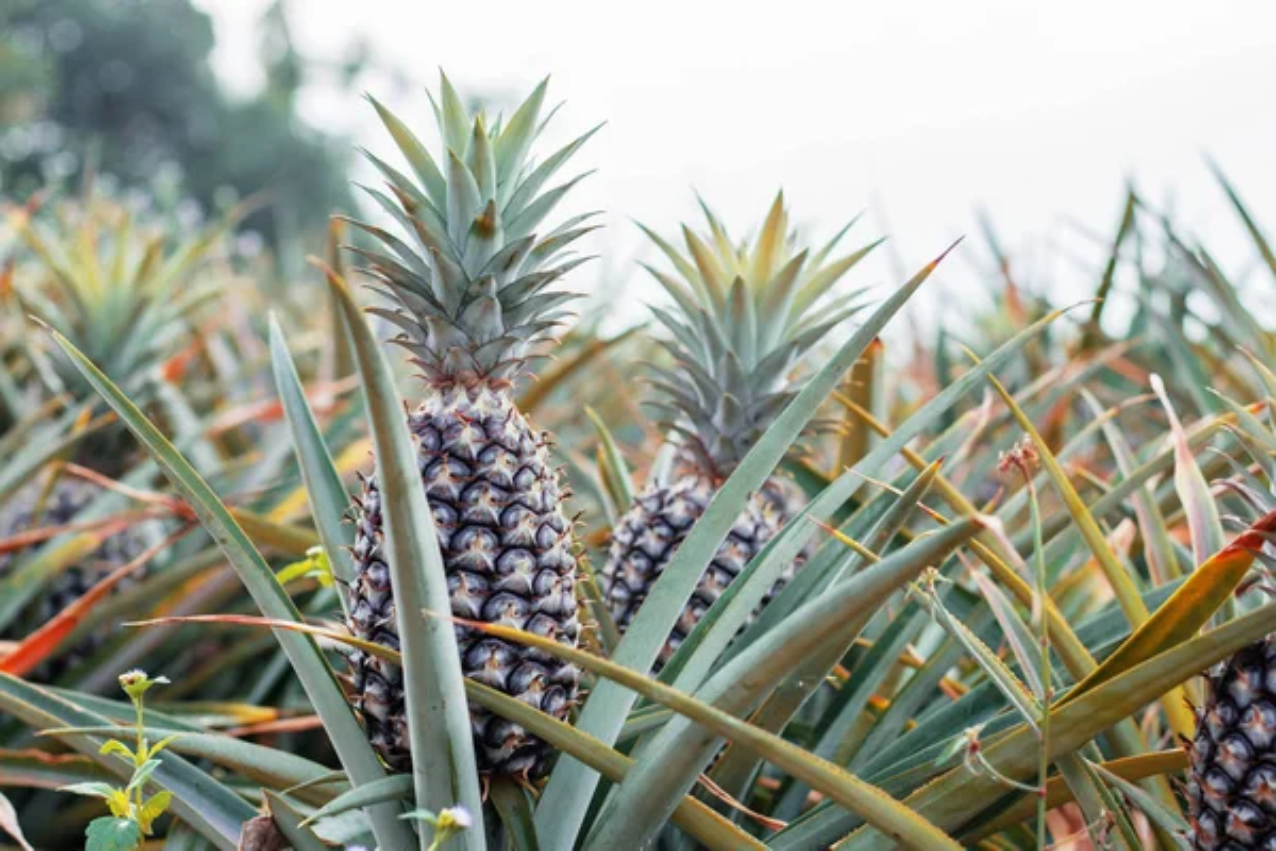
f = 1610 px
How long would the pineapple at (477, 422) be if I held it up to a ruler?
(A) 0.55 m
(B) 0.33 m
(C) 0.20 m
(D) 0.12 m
B

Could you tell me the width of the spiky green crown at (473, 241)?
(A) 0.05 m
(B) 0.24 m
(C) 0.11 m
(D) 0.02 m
C

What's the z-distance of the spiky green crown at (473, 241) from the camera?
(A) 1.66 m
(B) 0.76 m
B

